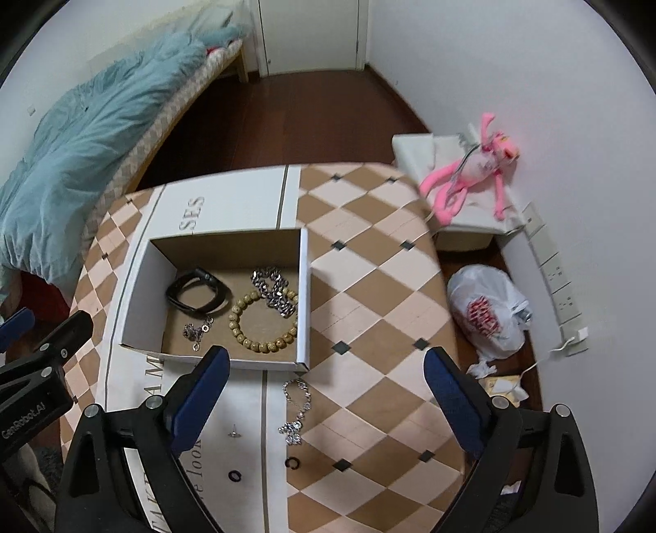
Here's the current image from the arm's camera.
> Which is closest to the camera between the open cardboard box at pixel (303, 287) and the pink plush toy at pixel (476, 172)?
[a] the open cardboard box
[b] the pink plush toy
a
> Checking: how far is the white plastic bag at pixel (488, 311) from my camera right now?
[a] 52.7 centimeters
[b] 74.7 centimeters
a
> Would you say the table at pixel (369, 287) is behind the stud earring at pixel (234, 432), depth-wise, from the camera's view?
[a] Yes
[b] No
a
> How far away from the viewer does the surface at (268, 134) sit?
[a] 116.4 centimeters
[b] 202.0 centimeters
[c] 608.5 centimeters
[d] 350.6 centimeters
a
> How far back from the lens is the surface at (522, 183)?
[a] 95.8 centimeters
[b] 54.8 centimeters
b
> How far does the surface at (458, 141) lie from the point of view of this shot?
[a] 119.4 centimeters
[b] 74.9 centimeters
b
